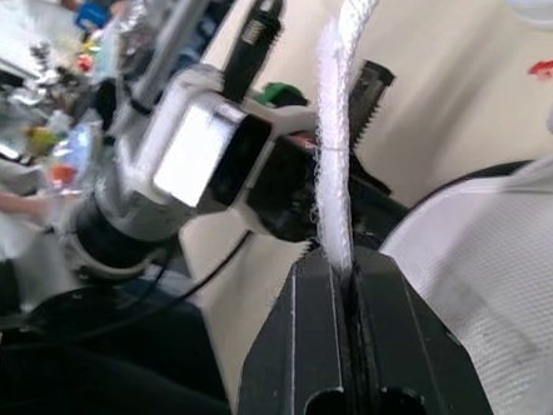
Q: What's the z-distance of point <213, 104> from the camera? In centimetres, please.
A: 17.0 centimetres
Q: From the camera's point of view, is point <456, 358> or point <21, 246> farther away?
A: Point <21, 246>
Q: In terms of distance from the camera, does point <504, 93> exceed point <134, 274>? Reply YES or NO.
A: NO
